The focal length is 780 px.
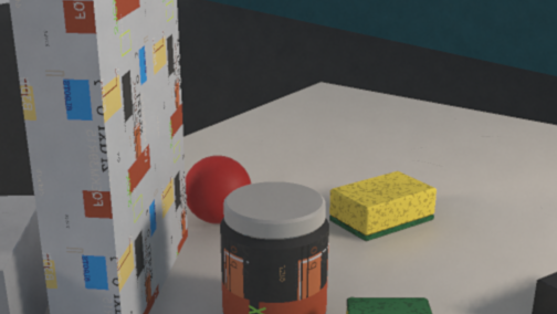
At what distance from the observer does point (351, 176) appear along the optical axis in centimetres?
88.1

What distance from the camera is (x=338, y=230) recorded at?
2.458 ft

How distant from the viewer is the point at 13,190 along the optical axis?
2.427 meters

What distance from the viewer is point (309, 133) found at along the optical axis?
1.022m

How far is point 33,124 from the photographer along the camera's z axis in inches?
19.42

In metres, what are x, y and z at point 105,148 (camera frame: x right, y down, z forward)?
(-0.109, -0.005, 0.494)

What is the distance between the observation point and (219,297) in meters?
0.631

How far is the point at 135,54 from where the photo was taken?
1.796 ft

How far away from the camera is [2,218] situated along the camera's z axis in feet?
1.892

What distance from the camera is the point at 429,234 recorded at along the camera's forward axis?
741 mm
